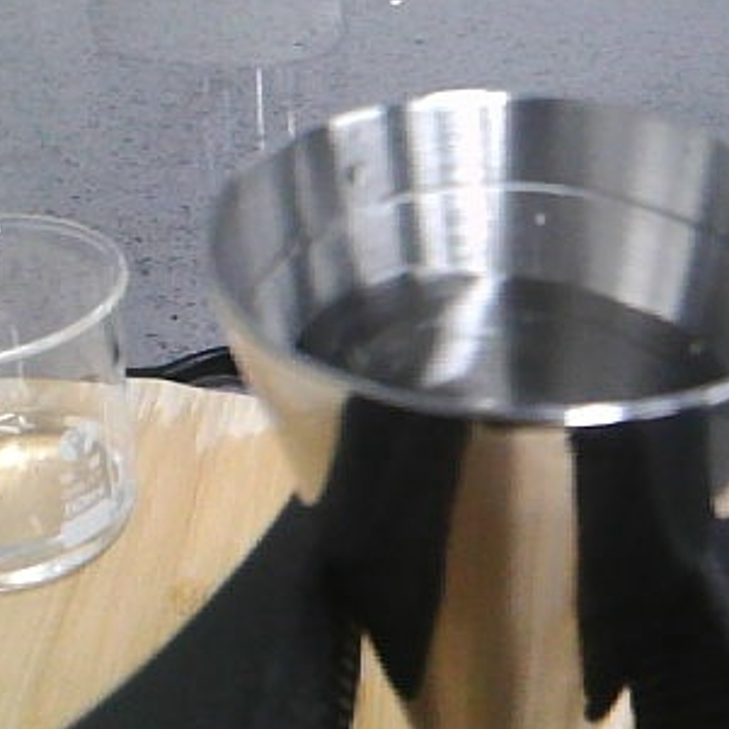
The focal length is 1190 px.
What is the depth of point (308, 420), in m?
0.08
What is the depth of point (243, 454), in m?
0.28
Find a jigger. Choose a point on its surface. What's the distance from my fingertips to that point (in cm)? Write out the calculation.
Where the fingertips would meet: at (503, 557), depth ≈ 11.6 cm
Jigger: at (524, 320), depth ≈ 11.4 cm
Forward = object depth - fingertip depth = 11.4 - 11.6 = -0.2 cm
Right of the fingertips ≈ 0.2 cm
Down from the fingertips ≈ -2.3 cm
Total distance = sqrt(forward^2 + right^2 + down^2) = sqrt((-0.2)^2 + 0.2^2 + (-2.3)^2) = 2.3 cm
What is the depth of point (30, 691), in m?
0.22
